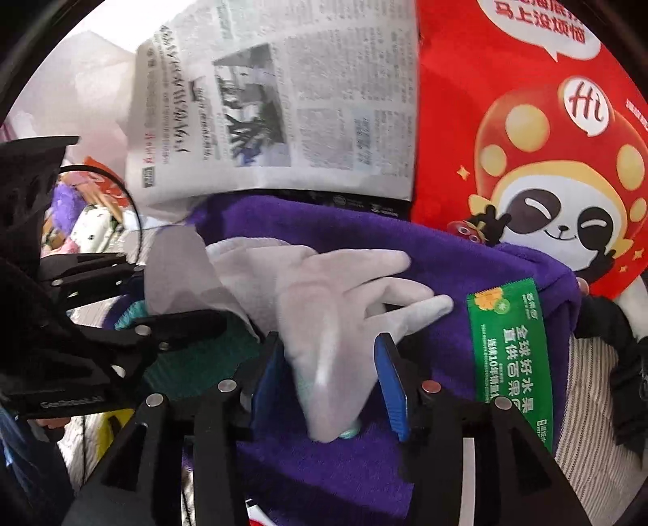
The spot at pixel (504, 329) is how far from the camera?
about 5.2 inches
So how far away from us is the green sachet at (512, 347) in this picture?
about 4.8 inches
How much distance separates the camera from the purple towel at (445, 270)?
about 6.6 inches
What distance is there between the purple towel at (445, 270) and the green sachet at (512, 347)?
about 3.0 inches
